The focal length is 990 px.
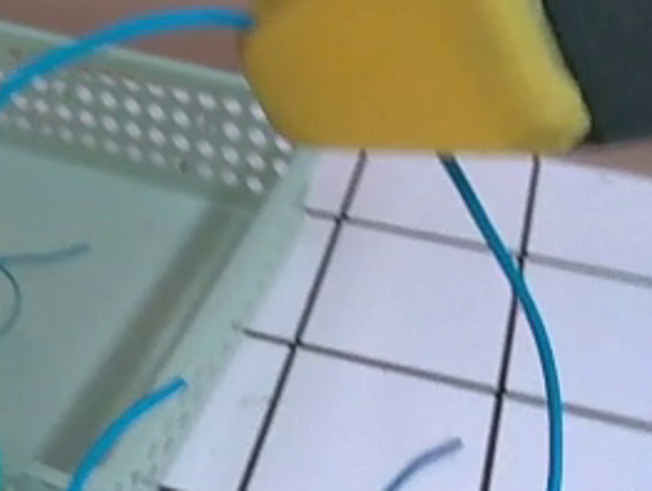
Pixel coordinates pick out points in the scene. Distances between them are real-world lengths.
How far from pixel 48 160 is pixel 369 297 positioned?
0.211m

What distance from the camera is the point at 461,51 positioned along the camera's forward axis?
0.353 feet

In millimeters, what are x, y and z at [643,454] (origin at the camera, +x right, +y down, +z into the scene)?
(141, 94, 453)

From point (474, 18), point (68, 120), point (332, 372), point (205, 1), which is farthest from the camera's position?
point (205, 1)

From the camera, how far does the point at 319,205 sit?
568mm

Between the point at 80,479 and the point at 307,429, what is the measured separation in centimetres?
14.7

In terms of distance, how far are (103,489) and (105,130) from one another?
278 mm

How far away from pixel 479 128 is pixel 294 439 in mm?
348

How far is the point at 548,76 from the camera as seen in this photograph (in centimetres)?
10.6

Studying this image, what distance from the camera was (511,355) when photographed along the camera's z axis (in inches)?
19.41

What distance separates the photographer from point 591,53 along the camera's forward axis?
10.6cm

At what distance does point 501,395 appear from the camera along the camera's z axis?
47.3 cm

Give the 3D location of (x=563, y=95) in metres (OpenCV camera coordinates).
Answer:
(0.024, -0.015, 0.107)

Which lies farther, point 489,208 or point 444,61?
point 489,208

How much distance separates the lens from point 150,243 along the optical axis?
20.85 inches

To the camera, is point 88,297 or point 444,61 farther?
point 88,297

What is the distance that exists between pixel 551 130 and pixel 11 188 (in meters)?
0.492

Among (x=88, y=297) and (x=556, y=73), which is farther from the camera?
(x=88, y=297)

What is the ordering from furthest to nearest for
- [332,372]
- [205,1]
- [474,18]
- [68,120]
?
[205,1] > [68,120] > [332,372] > [474,18]

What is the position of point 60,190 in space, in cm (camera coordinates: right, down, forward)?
(-15.3, -3.2, 55.6)

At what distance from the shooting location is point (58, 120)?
1.842 feet

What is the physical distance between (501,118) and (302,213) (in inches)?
16.45

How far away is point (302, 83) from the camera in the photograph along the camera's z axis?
4.74 inches
